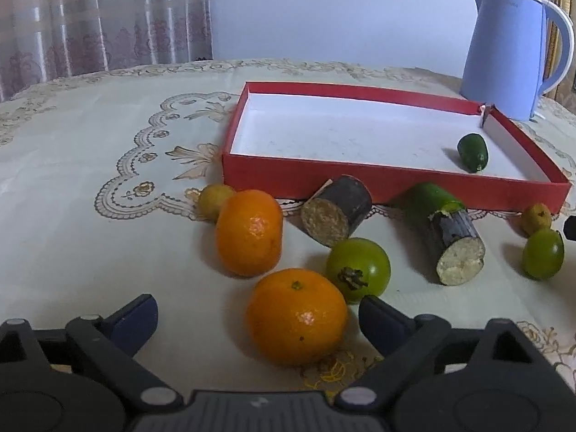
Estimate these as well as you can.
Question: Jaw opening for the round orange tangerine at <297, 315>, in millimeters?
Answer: 42 mm

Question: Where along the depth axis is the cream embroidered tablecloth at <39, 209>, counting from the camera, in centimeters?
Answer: 23 cm

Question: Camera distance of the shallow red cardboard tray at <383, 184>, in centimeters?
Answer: 22 cm

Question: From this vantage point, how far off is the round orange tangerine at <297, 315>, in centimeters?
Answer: 13 cm

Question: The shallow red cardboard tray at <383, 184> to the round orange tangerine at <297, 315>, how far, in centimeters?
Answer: 13 cm

